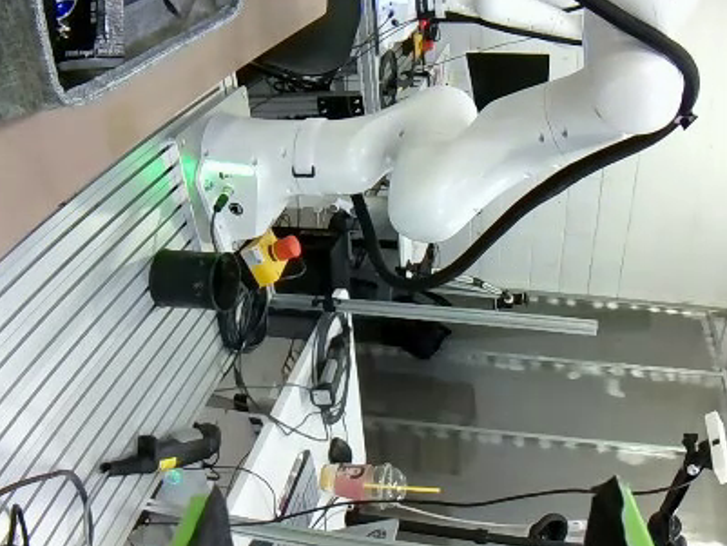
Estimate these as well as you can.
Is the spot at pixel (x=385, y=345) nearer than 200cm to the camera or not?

nope

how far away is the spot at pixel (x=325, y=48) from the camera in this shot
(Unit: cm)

159.5cm

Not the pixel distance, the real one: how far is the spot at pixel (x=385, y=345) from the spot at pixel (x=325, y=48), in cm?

265.3cm

